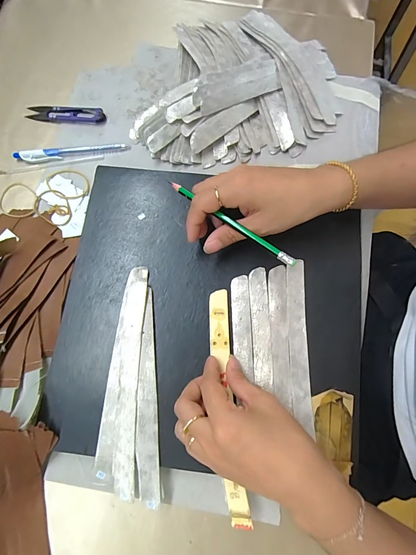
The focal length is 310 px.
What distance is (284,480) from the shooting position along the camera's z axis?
0.216 meters

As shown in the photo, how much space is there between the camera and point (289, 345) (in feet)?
1.004

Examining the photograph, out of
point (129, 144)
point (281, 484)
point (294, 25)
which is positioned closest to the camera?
point (281, 484)

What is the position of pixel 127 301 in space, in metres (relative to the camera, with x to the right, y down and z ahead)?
(-0.080, 0.024, 0.305)

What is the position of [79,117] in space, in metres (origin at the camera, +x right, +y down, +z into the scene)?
(-0.162, -0.202, 0.385)

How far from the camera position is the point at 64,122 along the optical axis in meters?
0.386

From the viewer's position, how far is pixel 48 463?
12.00 inches

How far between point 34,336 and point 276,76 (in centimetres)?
40.7

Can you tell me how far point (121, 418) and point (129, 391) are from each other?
0.082 feet

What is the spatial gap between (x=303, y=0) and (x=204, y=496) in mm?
665

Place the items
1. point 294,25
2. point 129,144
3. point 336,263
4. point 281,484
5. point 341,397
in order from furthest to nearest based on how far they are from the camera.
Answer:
point 294,25, point 129,144, point 336,263, point 341,397, point 281,484

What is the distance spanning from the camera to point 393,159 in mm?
288

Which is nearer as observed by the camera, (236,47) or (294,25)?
(236,47)

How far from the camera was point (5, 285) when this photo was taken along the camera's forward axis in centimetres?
31.4

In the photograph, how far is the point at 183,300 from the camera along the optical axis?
0.317 m

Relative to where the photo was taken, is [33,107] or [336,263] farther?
[33,107]

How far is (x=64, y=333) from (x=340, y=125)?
1.344ft

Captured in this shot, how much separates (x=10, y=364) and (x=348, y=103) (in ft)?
1.625

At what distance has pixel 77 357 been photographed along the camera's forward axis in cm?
30.3

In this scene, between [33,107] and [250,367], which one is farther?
[33,107]

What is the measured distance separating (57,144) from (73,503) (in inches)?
15.65

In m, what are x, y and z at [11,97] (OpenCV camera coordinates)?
(-0.252, -0.230, 0.391)

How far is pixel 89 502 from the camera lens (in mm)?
294
